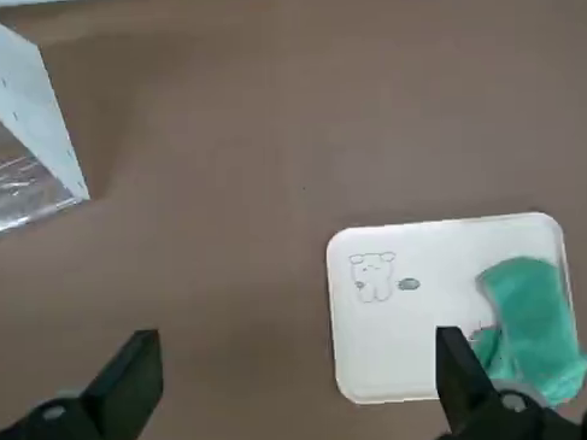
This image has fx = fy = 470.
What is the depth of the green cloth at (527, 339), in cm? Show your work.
Real span ~ 17.3 cm
Edges: (500, 262), (548, 400)
Span in pixels = sqrt((548 - 500)**2 + (400 - 262)**2) = 146 px
Depth = focal length * real span / span in pixels = 470 * 17.3 / 146 = 55.7 cm
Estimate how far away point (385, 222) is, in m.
0.619
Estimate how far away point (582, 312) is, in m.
0.598
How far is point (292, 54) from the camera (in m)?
0.652
